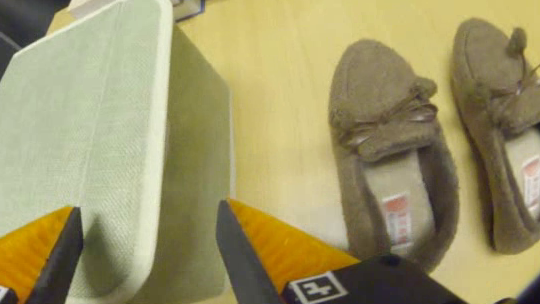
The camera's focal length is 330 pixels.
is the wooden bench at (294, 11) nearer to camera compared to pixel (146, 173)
No.
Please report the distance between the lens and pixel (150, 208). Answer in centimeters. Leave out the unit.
14.0
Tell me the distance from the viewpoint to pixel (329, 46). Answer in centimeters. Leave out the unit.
35.7
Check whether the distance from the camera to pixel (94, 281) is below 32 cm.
Yes.
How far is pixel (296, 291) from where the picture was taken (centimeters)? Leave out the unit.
8.5
